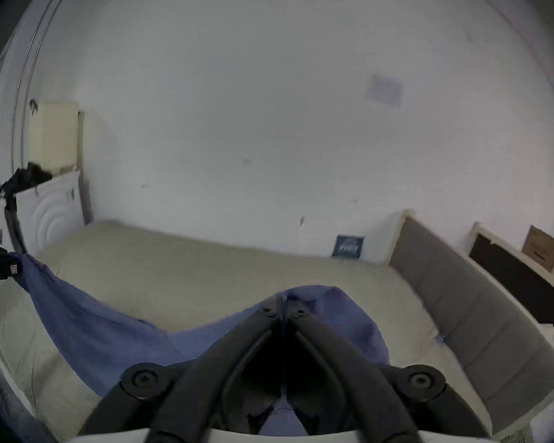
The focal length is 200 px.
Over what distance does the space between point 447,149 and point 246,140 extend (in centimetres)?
122.8

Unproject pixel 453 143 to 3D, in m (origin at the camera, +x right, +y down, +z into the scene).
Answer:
(1.115, -0.486, 0.860)

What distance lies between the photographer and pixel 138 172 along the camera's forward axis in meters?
1.029

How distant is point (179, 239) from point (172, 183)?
350 millimetres

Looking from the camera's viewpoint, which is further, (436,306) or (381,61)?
(381,61)

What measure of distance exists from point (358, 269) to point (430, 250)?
43.6 cm

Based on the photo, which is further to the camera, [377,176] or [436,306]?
[377,176]

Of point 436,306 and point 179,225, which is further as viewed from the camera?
point 179,225

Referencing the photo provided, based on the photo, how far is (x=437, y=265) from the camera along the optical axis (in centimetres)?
64.2

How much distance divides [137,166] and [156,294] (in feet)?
2.648

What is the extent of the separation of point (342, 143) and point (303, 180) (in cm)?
28.4

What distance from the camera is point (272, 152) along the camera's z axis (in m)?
0.967

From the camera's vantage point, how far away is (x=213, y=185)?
3.402 ft

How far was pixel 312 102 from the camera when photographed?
0.868 m

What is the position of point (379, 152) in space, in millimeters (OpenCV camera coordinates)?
(548, -367, 932)

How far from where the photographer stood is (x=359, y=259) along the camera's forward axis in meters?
1.153

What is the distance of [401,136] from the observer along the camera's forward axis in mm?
890

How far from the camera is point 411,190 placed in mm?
986

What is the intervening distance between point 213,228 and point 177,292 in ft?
1.531

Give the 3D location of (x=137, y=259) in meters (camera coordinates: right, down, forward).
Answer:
(-0.728, 0.205, 0.871)

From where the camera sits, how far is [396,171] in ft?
3.140
